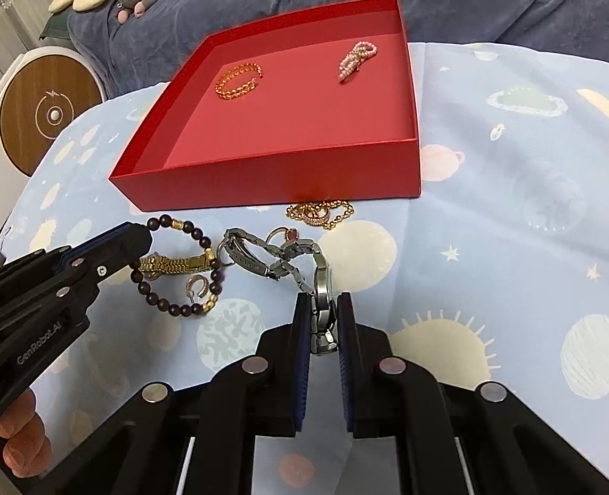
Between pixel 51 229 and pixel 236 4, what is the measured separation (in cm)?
72.4

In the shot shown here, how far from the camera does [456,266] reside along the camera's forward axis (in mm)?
173

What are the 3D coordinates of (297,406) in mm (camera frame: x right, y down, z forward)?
(-2, 39, 73)

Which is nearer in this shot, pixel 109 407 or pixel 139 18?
pixel 109 407

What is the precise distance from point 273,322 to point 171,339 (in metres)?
0.077

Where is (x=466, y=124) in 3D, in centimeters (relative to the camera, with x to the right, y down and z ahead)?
(12.1, -9.1, 21.2)

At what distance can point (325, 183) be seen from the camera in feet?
0.661

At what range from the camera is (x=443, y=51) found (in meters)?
0.265

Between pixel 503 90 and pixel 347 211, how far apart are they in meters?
0.174

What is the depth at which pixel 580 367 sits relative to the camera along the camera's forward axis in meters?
0.120

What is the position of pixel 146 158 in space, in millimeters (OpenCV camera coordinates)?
(-151, -81, 278)

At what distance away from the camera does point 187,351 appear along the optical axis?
0.655 ft

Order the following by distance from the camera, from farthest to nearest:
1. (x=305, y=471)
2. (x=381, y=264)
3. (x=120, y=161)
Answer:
(x=120, y=161) → (x=381, y=264) → (x=305, y=471)

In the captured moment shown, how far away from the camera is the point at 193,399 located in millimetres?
75

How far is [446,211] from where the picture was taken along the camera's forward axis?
190 mm

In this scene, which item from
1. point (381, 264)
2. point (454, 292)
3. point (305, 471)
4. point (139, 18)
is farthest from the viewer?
point (139, 18)

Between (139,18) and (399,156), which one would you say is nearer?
(399,156)

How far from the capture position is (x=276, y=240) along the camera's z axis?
22.0cm

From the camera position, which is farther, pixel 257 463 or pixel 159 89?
pixel 159 89

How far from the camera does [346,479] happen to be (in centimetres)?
13.7

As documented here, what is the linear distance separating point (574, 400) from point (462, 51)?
0.314m

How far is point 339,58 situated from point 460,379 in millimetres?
317

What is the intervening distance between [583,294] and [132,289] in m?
0.316
